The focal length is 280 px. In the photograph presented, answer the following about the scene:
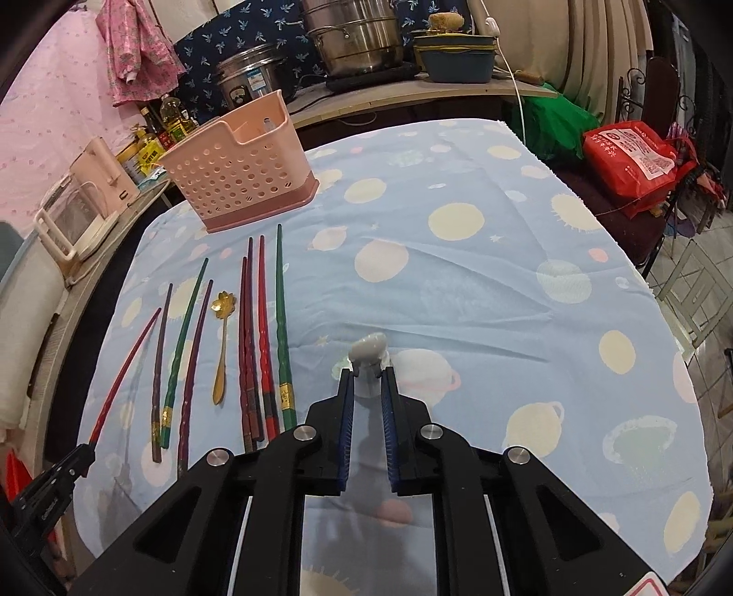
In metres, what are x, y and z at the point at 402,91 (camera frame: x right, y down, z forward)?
(0.083, -0.528, 0.542)

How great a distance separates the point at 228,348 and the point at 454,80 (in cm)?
77.9

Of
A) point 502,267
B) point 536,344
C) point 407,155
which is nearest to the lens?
point 536,344

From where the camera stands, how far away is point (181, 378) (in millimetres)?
224

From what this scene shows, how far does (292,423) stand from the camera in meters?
0.172

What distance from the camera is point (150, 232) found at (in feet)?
1.555

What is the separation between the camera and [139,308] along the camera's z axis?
32.1 cm

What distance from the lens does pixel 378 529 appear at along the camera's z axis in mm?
125

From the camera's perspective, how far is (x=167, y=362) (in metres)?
0.241

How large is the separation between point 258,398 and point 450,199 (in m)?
0.258

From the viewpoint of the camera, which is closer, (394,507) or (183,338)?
(394,507)

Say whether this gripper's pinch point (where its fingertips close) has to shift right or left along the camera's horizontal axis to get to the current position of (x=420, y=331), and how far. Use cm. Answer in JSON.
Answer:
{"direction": "right", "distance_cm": 3.5}

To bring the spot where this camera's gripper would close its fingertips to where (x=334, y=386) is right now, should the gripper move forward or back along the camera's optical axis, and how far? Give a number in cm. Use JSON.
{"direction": "forward", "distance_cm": 5.7}

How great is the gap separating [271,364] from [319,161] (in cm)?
34.4

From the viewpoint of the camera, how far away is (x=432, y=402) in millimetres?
164

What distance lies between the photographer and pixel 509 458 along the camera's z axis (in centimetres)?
6.3

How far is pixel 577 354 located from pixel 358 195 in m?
0.277

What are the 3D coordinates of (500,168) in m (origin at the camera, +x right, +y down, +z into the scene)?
(0.162, -0.172, 0.291)

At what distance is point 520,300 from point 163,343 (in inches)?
13.97

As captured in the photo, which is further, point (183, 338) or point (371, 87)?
point (371, 87)

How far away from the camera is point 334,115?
543mm

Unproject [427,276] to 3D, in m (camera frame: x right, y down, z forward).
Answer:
(0.046, -0.025, 0.220)

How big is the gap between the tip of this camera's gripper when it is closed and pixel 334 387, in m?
0.063

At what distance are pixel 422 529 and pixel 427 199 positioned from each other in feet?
0.947

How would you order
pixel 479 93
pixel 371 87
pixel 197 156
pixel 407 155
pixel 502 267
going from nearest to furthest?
pixel 502 267 < pixel 197 156 < pixel 407 155 < pixel 479 93 < pixel 371 87

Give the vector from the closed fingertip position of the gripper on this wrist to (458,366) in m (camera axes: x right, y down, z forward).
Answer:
(0.056, 0.001, 0.043)

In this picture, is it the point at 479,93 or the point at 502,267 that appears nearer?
the point at 502,267
